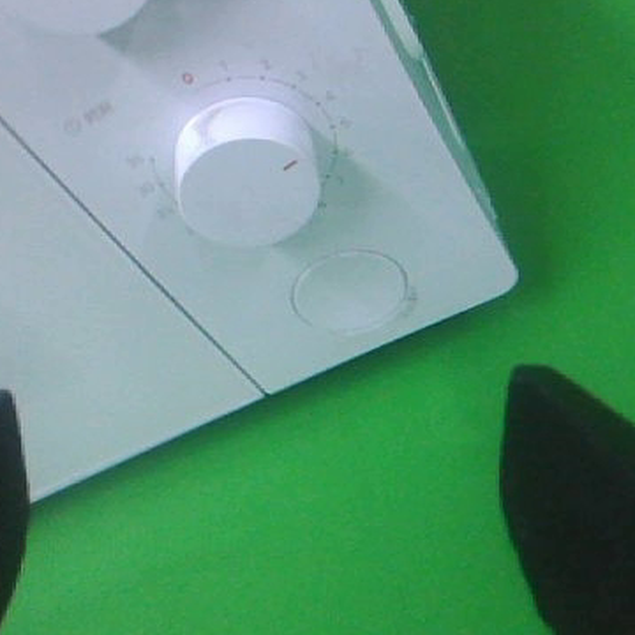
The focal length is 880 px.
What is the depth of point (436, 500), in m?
0.265
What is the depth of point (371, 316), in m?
0.275
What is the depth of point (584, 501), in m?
0.099
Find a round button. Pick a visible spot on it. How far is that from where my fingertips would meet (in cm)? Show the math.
Where the fingertips would meet: at (243, 441), depth ≈ 12.0 cm
Round button: at (353, 291), depth ≈ 26.7 cm
Forward = object depth − fingertip depth = 26.7 − 12.0 = 14.7 cm
Right of the fingertips ≈ 3.4 cm
Down from the fingertips ≈ -0.7 cm
Distance = √(forward² + right² + down²) = √(14.7² + 3.4² + (-0.7)²) = 15.1 cm
